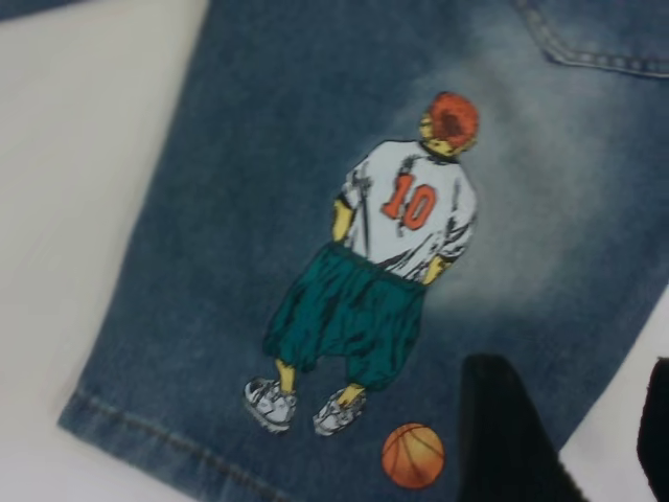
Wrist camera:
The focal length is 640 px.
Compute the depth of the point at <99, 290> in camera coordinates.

0.282 metres.

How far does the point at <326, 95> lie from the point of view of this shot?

0.288 metres.

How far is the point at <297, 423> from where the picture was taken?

0.286 metres.

